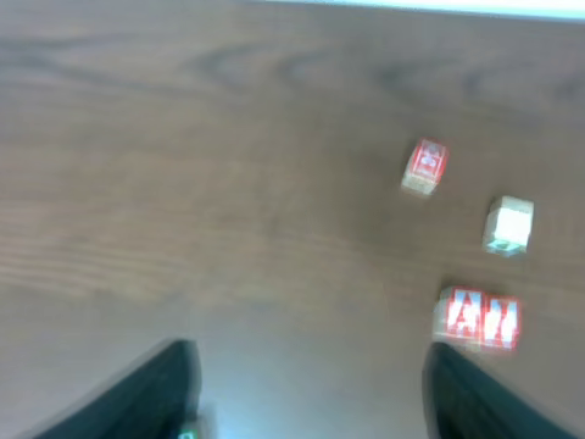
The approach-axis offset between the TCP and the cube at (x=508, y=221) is 9.8 inches.
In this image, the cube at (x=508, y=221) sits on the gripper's right.
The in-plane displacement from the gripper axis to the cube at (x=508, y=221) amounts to 7.1 inches right and 3.4 inches down.
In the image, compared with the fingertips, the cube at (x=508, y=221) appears higher.
